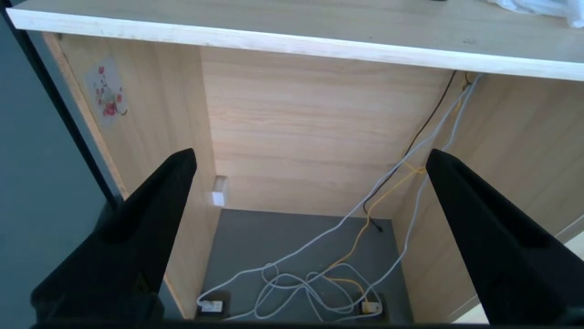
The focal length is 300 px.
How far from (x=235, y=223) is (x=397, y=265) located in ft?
2.237

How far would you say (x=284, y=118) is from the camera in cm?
97.5

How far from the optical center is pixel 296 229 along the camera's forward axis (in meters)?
1.294

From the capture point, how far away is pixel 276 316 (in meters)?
1.090

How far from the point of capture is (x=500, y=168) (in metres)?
0.754

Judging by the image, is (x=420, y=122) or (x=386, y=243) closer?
(x=420, y=122)

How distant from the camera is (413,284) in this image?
44.49 inches

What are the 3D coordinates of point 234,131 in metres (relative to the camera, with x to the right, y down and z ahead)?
(-0.199, -0.137, 1.013)

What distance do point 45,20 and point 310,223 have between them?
1.178 meters

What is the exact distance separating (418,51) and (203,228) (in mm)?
952

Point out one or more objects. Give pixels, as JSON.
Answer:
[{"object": "cables", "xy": [309, 283]}, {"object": "counter", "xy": [275, 37]}]

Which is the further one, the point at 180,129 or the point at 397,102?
the point at 397,102

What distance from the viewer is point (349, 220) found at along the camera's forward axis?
52.65 inches

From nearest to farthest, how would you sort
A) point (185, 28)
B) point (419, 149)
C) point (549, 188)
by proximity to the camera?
point (185, 28)
point (549, 188)
point (419, 149)

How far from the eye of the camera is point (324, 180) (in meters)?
1.190

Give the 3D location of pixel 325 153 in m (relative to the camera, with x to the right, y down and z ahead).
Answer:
(0.111, -0.065, 1.086)

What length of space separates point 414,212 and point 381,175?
181 millimetres

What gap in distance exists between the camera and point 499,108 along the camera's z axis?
76.5 centimetres
